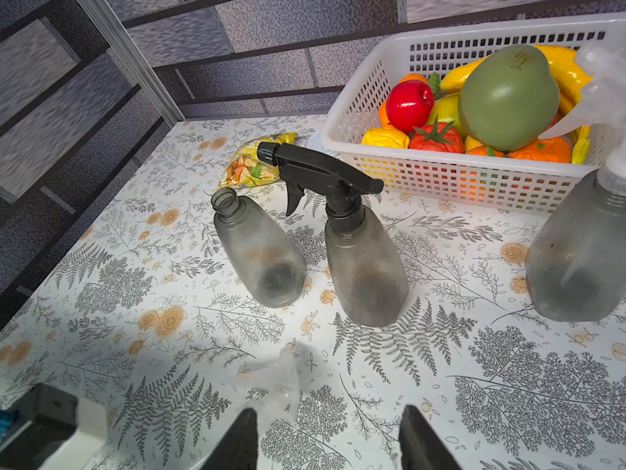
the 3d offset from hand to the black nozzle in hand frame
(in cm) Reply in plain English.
0.4 cm to the left, 3.9 cm up and 15.1 cm forward from the fingertips.
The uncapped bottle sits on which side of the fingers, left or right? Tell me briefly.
Left, I think.
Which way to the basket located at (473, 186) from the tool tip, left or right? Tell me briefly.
My answer: right.
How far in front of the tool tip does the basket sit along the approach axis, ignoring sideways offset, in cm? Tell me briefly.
Approx. 28.9 cm.
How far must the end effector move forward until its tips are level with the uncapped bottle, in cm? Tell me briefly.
Approximately 23.0 cm.
